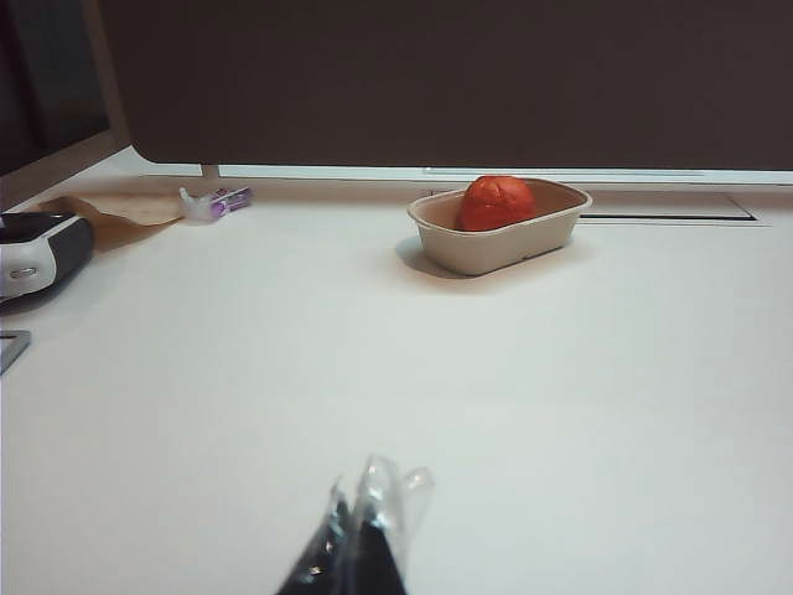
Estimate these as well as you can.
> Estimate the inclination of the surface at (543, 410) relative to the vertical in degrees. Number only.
90
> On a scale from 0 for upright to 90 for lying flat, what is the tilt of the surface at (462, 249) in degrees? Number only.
18
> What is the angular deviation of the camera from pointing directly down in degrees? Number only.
61
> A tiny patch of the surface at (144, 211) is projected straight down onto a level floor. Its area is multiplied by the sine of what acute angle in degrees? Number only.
89
